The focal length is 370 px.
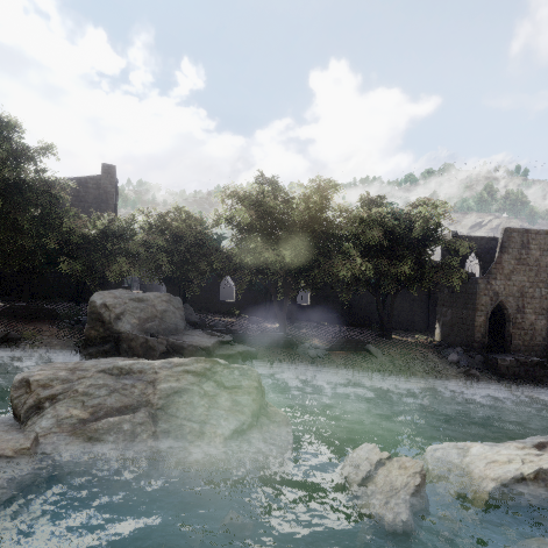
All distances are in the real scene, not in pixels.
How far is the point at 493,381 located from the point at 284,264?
16389 millimetres

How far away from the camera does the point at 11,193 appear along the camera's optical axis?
22.7 m

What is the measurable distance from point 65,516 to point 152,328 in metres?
12.2

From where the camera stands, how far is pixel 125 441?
34.0 feet

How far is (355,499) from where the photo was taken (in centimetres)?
1016

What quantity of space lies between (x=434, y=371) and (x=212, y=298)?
936 inches

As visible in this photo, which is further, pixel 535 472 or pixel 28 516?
pixel 535 472

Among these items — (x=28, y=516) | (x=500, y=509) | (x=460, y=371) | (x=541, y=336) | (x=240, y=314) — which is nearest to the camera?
(x=28, y=516)

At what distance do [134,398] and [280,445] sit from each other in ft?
15.8

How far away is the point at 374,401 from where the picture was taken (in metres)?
19.6

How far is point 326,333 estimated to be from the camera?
1202 inches

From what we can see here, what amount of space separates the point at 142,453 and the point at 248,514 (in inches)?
132

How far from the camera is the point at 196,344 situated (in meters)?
21.1

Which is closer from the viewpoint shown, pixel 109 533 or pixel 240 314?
pixel 109 533

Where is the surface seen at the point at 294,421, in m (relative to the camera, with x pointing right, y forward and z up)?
(0.98, 16.98, -6.85)

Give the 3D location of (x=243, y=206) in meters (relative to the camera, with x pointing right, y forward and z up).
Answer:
(-1.87, 23.33, 4.15)

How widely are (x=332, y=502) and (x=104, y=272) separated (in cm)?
1973

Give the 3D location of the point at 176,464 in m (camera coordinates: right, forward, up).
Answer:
(-2.72, 10.29, -5.34)

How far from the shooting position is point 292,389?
20216mm

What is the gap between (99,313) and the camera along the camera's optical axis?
1897cm

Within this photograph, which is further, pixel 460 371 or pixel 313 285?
pixel 313 285

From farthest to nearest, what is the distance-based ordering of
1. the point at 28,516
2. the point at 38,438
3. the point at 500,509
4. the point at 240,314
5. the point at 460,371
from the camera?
the point at 240,314, the point at 460,371, the point at 500,509, the point at 38,438, the point at 28,516

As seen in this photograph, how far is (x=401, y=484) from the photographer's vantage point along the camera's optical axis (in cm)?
958
